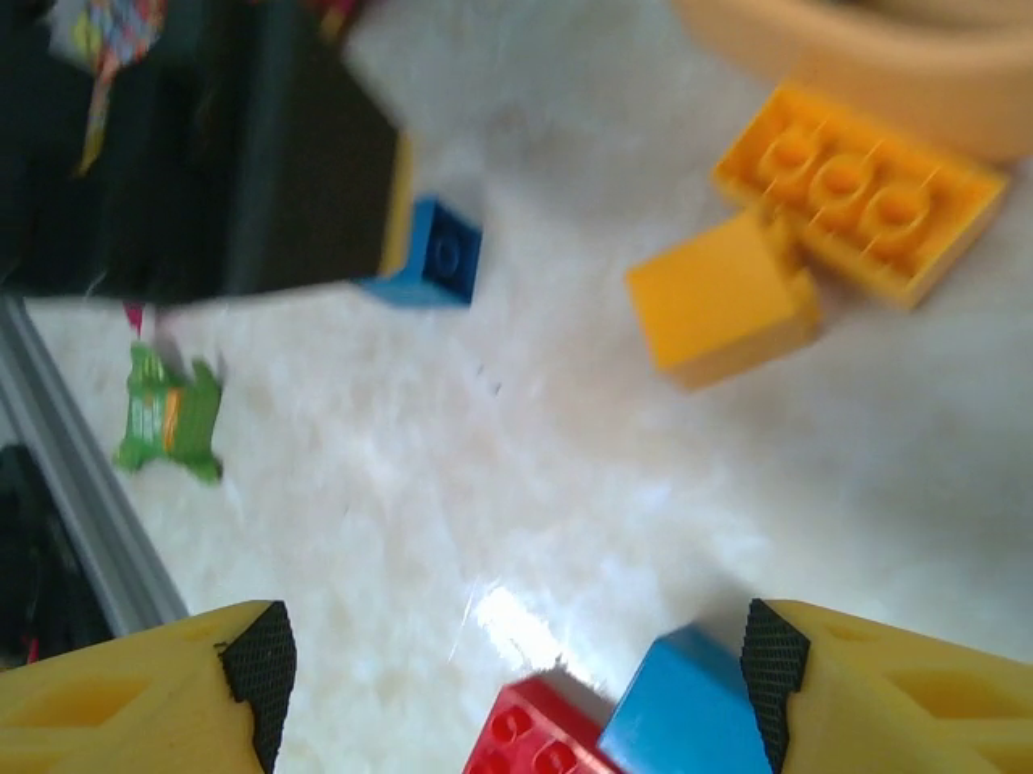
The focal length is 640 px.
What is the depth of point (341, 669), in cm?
24.2
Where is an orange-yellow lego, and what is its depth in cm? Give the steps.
Pixel: (727, 302)
Endpoints: (645, 337), (801, 266)
Size in the image = √((801 − 645)² + (337 − 266)²) = 171 px
Real size ≈ 4.3 cm
Distance from the camera = focal length × real size ÷ size in the image = 640 × 4.3 ÷ 171 = 16.1 cm
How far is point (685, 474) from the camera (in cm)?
19.1
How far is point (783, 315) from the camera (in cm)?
15.6
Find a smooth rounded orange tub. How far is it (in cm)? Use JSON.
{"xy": [941, 68], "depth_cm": 11.8}
